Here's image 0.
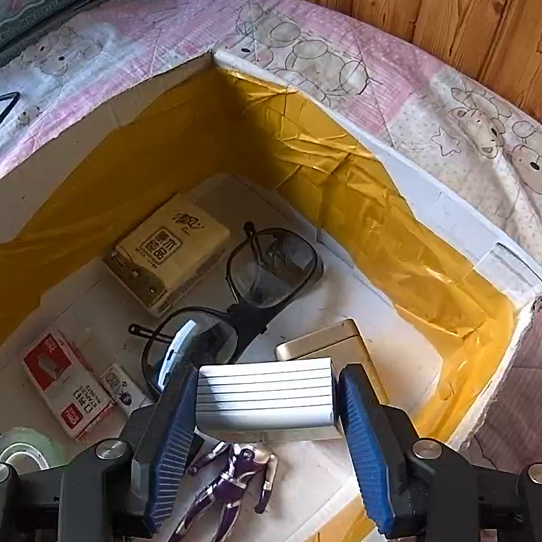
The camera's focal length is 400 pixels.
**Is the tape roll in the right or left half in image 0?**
left

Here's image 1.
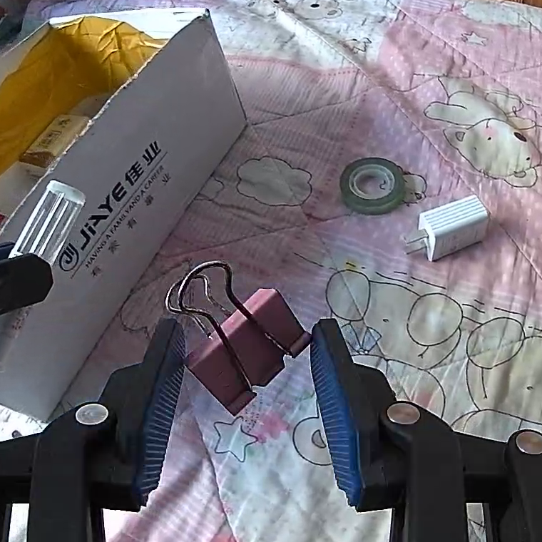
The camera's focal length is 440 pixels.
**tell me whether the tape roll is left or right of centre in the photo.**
right

